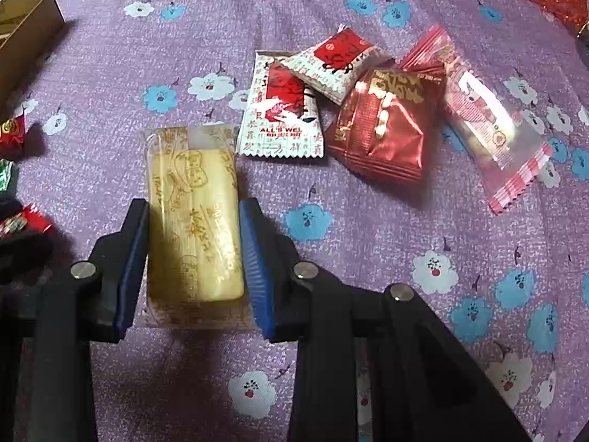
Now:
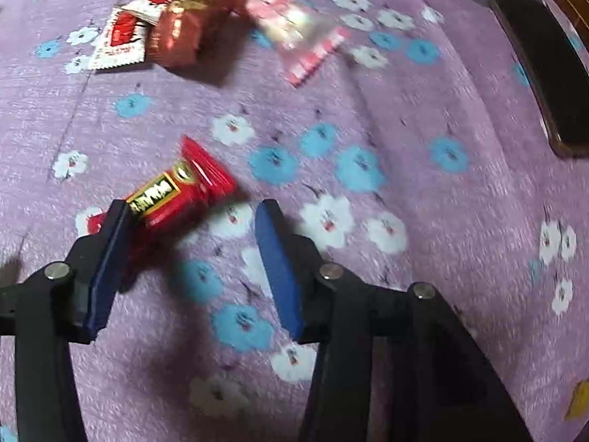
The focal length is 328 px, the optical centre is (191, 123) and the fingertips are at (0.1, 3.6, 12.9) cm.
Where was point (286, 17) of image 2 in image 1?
[495, 124]
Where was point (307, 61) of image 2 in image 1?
[512, 185]
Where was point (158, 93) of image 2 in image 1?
[343, 209]
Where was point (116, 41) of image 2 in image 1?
[275, 113]
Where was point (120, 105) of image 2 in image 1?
[290, 220]
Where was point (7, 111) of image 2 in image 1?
[103, 188]
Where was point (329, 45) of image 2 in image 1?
[535, 167]
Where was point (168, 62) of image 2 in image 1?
[361, 167]
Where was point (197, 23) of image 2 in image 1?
[414, 123]
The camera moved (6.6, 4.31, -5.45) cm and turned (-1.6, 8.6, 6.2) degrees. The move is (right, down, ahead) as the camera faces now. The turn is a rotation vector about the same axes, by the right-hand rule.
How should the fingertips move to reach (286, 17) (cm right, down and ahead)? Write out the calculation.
Same point in image 1: (495, 124)
Lens distortion: too large to triangulate
Depth ~ 17.4 cm
Right of the camera ~ 5.4 cm
Down from the camera ~ -6.1 cm
Offset = (right, down, depth) - fingertips = (5.4, -6.1, 17.4) - (0.1, 3.6, 12.9) = (5.3, -9.7, 4.5) cm
Between the fingers? no
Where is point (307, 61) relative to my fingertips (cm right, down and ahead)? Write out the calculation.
Same point in image 1: (512, 185)
Lens distortion: too large to triangulate
Depth ~ 16.6 cm
Right of the camera ~ 6.2 cm
Down from the camera ~ -3.3 cm
Offset = (right, down, depth) - fingertips = (6.2, -3.3, 16.6) - (0.1, 3.6, 12.9) = (6.1, -6.9, 3.7) cm
Between the fingers? no
